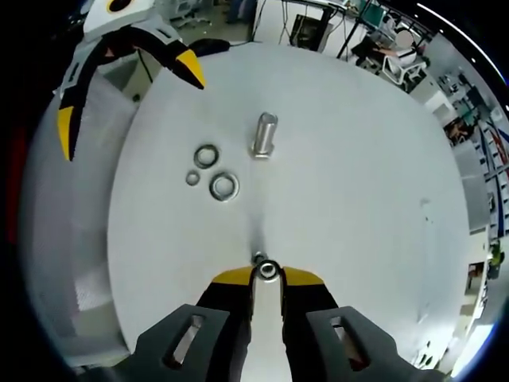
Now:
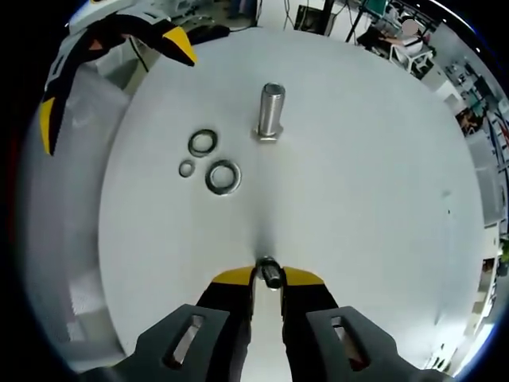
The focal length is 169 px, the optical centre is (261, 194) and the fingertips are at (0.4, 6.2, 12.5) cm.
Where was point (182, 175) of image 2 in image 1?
[189, 183]
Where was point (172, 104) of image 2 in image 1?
[177, 118]
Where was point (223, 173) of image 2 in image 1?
[224, 183]
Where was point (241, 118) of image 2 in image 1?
[238, 134]
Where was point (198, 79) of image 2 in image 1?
[202, 97]
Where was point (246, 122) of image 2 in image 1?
[242, 137]
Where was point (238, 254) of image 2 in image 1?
[237, 255]
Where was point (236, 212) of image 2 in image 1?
[235, 217]
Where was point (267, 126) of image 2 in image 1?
[261, 146]
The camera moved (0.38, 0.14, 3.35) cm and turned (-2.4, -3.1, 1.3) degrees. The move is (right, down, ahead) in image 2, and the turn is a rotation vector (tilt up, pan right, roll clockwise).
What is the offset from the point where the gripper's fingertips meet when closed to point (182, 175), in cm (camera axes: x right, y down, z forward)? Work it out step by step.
In image 1: (189, 183)
Lens distortion: small
With the camera's turn undone = (189, 183) rotated by (2.4, 3.1, -1.3) degrees = (199, 178)
Disparity in x = 199 - 182 = 17 px
Pixels from centre = 199 - 261 = -62 px
Depth = (focal length * move right - pixels from centre * move ahead) / disparity = (169 * 0.38 - (-62) * 3.35) / 17 = (64.22 - (-207.7)) / 17 = 271.92 / 17 = 16.0 cm
Right of the camera ≈ -8.2 cm
Down from the camera ≈ -2.0 cm
From the fingertips = (right, down, depth) - fingertips = (-8.2, -2.0, 16.0) - (0.4, 6.2, 12.5) = (-8.6, -8.2, 3.5) cm
Would the fingertips close on that exact spot? no
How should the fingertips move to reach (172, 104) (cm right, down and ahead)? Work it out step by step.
In image 1: (177, 118)
Lens distortion: too large to triangulate
Estimated depth ≈ 18.6 cm
Right of the camera ≈ -12.4 cm
Down from the camera ≈ -12.5 cm
From the fingertips = (right, down, depth) - fingertips = (-12.4, -12.5, 18.6) - (0.4, 6.2, 12.5) = (-12.8, -18.7, 6.1) cm
Would the fingertips close on that exact spot? no
